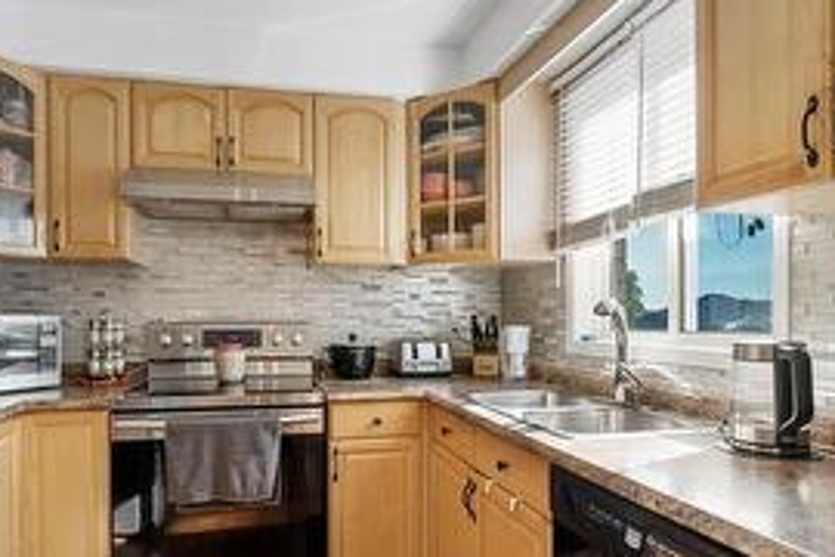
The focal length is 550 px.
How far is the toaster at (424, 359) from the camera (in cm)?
262.9
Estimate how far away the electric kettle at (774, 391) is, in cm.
112.3
